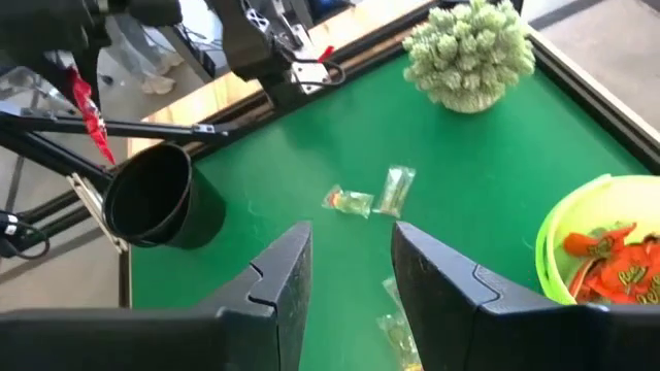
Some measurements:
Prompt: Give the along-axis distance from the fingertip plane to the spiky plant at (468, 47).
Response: 317 mm

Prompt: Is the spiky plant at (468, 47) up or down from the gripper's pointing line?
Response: up

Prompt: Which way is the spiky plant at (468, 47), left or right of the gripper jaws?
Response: right

